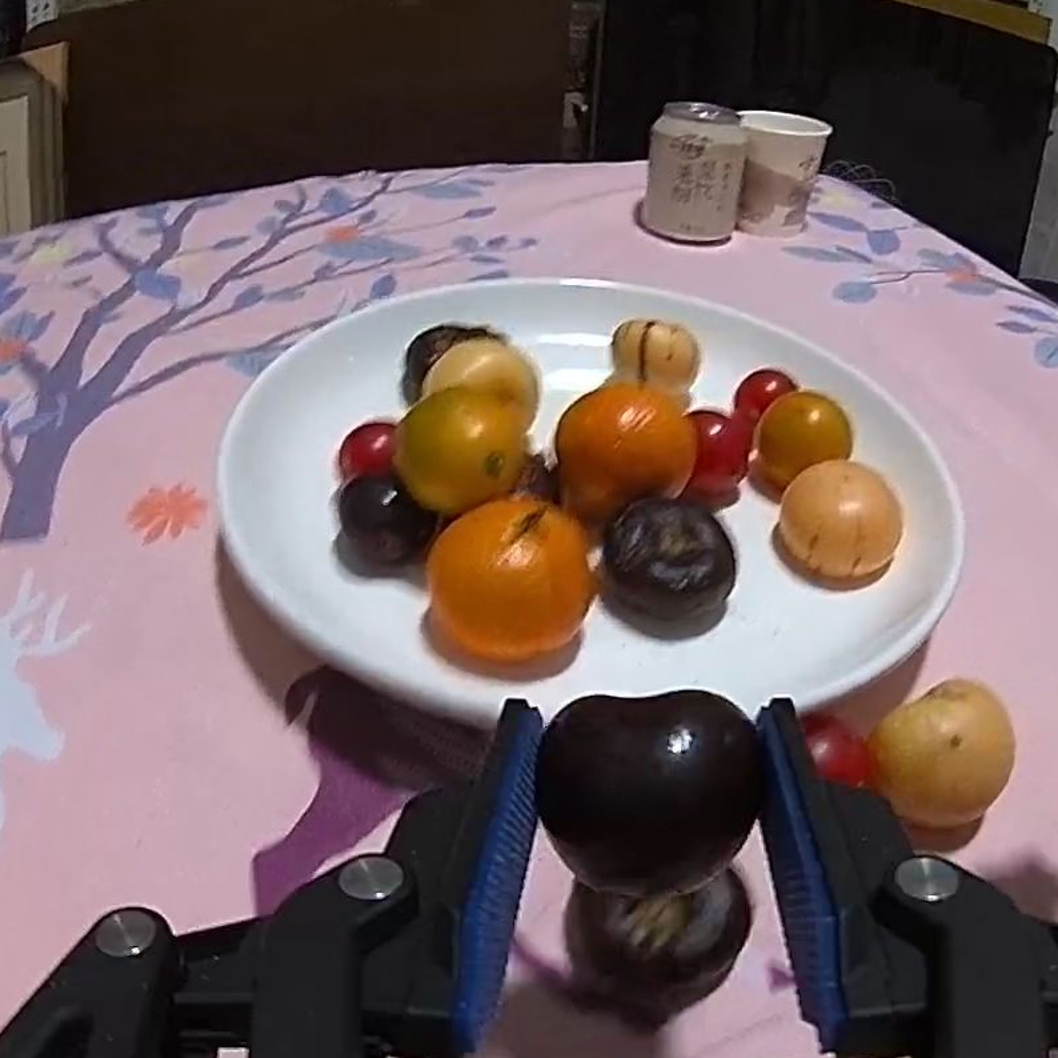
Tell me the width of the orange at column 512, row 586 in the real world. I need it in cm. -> About 4.3 cm.
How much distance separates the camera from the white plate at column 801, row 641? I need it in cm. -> 24.9 cm from the camera.
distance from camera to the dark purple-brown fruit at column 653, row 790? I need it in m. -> Depth: 0.107 m.
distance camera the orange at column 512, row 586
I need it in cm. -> The camera is 20.9 cm from the orange at column 512, row 586.
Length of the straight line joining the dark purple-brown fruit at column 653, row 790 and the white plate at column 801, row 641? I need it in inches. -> Around 5.9 in.
